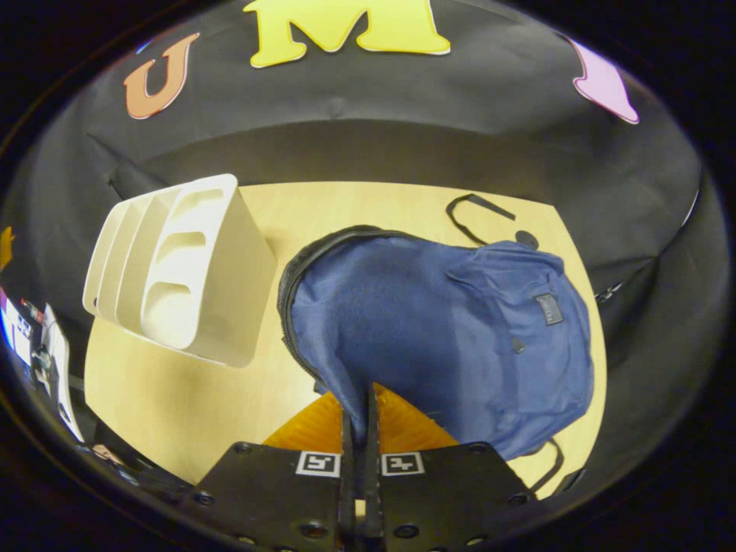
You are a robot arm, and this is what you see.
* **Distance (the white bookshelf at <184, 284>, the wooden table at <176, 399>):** 27.4cm
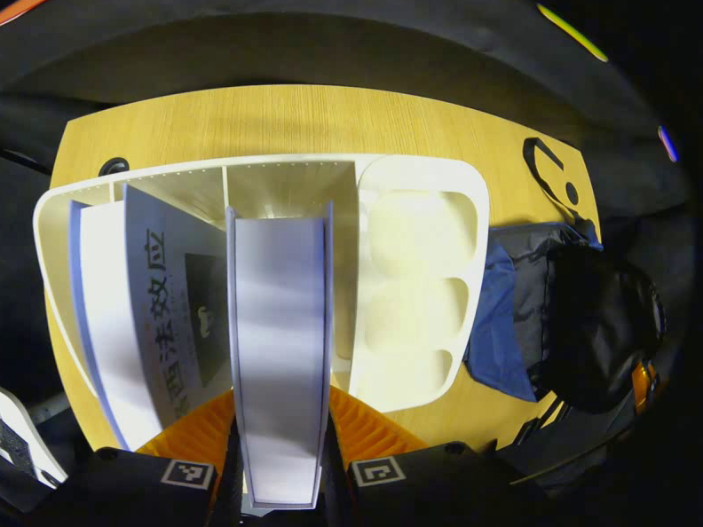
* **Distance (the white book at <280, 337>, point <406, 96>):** 43.9cm
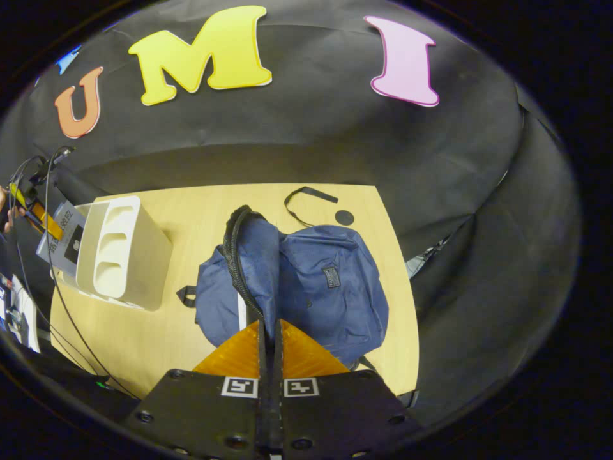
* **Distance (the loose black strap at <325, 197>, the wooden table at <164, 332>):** 61.2cm
